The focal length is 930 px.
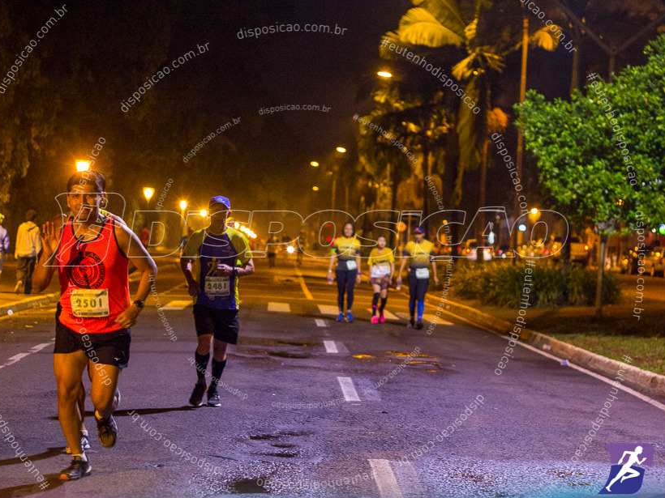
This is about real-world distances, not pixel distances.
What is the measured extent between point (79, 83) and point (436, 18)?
12.8 metres

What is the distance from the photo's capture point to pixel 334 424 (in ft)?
26.9

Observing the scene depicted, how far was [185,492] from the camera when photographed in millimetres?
5728

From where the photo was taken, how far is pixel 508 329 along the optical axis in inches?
758

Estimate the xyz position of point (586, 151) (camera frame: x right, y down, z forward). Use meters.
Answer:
(4.43, -1.70, 16.43)

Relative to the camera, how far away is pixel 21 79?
2942 cm

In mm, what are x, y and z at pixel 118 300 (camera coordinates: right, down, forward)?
(-1391, 333, 6023)

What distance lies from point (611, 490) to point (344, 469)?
1.80 meters

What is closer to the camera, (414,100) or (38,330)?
(38,330)

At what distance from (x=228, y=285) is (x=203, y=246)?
443 mm

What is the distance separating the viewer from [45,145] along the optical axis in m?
35.2

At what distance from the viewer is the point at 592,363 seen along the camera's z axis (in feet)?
46.4

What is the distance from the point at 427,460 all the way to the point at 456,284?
22.9 metres

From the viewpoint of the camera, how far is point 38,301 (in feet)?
65.8

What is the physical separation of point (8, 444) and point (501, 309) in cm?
1789

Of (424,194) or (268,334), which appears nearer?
(268,334)

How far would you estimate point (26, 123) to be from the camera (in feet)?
104

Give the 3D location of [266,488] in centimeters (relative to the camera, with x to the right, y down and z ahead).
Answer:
(-42, 153, 592)

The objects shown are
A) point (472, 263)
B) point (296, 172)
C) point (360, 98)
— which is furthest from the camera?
point (296, 172)

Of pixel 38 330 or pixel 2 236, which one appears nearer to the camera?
pixel 38 330

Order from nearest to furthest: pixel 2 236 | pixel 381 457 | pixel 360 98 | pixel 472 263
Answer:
pixel 381 457
pixel 2 236
pixel 472 263
pixel 360 98

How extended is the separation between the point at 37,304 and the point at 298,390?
11827 mm

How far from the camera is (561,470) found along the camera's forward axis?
6.77 metres
